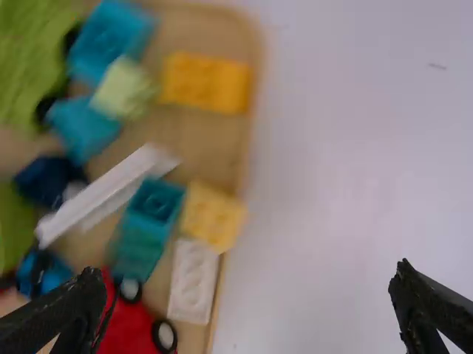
A gripper closing on the light yellow block at 213,215 needs an opening of about 0.044 meters.
The estimate for the length of the orange block at 205,82 is 0.062 meters.
The breadth of the orange block at 205,82 is about 0.035 meters.
Straight-line distance, the orange block at 205,82 to the light yellow block at 213,215: 0.088 meters.
From the viewpoint of this photo, the teal block at 157,200 is 0.204 meters away.
Taking depth into account, the teal block at 157,200 and the white block at 194,280 are 0.068 meters apart.
